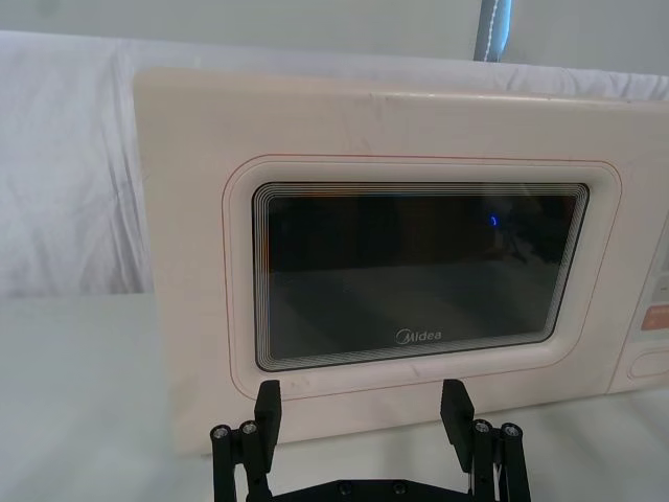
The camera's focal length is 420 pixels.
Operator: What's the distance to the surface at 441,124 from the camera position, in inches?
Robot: From where the picture was taken, the surface at 441,124 is about 9.0 in away.
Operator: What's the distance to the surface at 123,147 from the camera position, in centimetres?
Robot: Looking through the camera, the surface at 123,147 is about 52.3 cm away.
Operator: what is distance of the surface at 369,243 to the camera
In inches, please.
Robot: Looking through the camera, the surface at 369,243 is about 10.0 in away.
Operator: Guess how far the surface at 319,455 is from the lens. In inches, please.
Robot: The distance from the camera to the surface at 319,455 is 11.6 in.
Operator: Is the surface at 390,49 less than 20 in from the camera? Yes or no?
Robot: no
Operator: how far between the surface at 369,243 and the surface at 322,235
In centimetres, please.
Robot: The surface at 369,243 and the surface at 322,235 are 3.1 cm apart.
